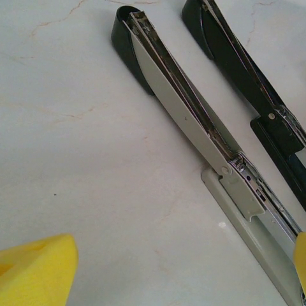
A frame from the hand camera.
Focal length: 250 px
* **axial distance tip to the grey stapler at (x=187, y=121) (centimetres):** 10.7
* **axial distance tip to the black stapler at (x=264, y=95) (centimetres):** 16.2
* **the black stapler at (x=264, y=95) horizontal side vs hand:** right
